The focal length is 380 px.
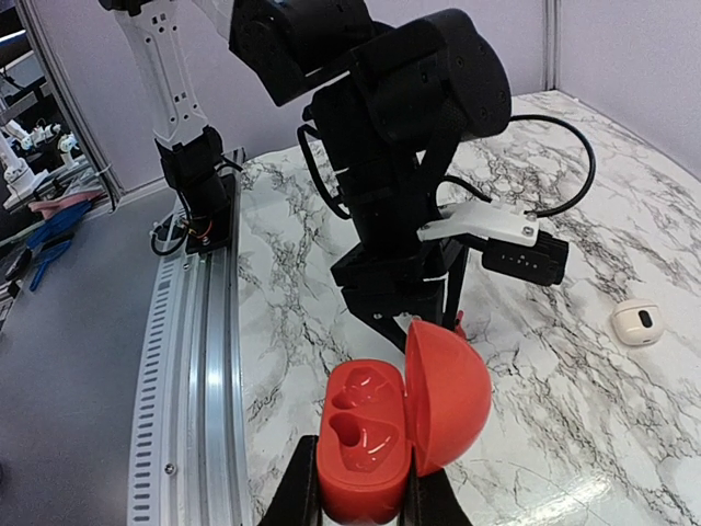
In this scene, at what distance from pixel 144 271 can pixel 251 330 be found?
238 mm

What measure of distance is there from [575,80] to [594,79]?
63 millimetres

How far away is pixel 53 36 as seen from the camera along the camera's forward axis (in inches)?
18.62

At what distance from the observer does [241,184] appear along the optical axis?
617 mm

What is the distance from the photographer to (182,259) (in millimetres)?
499

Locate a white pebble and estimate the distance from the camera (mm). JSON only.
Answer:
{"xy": [636, 322], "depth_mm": 262}

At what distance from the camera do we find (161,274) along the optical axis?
1.592 ft

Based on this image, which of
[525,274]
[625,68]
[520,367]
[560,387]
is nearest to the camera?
[525,274]

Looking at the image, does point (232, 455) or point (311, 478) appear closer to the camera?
point (311, 478)

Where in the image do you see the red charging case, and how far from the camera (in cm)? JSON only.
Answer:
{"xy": [367, 438], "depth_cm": 7.7}

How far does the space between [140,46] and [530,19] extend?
0.78m

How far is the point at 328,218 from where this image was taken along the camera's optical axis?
49.6 centimetres

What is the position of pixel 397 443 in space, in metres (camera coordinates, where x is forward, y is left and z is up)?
(0.074, -0.012, -0.039)

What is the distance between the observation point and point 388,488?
6.5cm

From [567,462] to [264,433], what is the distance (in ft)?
0.81

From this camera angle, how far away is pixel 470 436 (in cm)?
6.7

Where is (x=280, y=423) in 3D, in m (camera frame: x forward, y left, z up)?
(0.297, 0.051, -0.138)

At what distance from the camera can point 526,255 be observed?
0.20 metres

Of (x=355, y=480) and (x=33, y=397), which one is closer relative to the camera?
(x=355, y=480)
